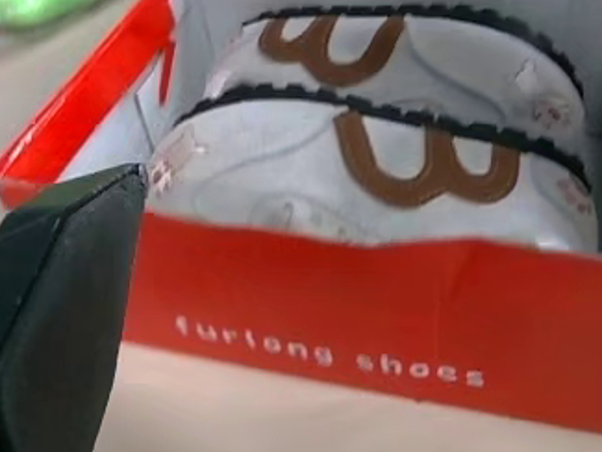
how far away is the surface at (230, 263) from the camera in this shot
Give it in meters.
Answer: 0.204
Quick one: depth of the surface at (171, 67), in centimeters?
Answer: 29.9
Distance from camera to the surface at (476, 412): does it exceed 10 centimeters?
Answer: yes
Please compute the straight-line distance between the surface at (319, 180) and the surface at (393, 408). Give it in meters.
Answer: 0.075
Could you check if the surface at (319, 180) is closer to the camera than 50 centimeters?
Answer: yes
